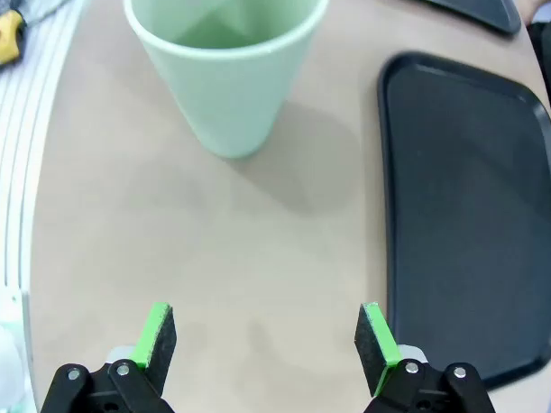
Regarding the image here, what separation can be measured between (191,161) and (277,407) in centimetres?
21.8

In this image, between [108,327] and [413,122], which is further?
[413,122]

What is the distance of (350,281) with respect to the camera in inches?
10.25

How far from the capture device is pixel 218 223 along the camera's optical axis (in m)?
0.257

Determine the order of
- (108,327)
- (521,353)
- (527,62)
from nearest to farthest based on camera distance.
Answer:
(108,327) < (521,353) < (527,62)

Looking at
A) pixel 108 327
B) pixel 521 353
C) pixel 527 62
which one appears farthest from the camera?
pixel 527 62

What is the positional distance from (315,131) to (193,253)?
145 mm

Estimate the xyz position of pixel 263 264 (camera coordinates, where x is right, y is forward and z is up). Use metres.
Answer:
(-0.009, 0.256, -0.046)

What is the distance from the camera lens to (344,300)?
25.7 centimetres

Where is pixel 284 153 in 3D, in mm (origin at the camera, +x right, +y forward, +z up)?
(8, 271, 44)

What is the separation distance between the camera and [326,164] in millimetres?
273

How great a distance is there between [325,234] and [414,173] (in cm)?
10.1

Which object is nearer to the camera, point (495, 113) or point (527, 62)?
point (495, 113)

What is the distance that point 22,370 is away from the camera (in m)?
0.316

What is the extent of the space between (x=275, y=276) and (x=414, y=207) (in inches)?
5.34

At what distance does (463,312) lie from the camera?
0.859 ft

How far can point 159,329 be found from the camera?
0.106 metres

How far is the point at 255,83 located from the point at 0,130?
507 millimetres

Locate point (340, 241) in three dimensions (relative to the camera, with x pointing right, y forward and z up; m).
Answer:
(0.054, 0.265, -0.029)

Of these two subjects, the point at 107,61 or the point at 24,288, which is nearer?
the point at 107,61

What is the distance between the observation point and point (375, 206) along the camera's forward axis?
272mm

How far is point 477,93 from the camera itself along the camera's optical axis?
30.0 centimetres

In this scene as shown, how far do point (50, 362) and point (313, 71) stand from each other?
0.365m
